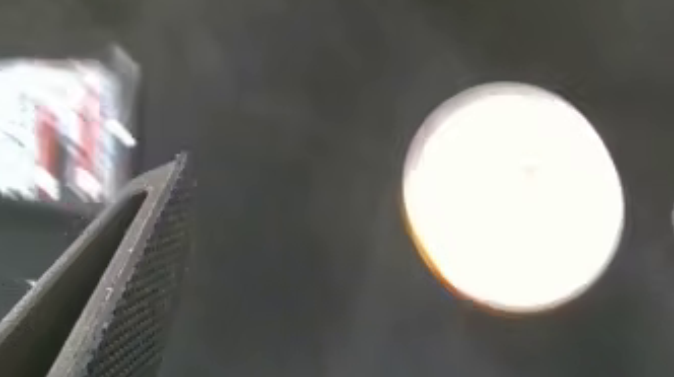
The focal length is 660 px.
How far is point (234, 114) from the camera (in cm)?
29.0
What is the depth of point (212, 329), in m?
0.290
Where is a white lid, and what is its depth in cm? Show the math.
Position in the image: (510, 187)
Edges: (416, 245), (605, 151)
Apparent size = sqrt((605 - 416)^2 + (245 - 151)^2) = 211 px
Actual size ≈ 6.0 cm
Distance = focal length * actual size / apparent size = 660 * 6.0 / 211 = 18.8 cm
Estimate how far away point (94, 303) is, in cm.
9.0
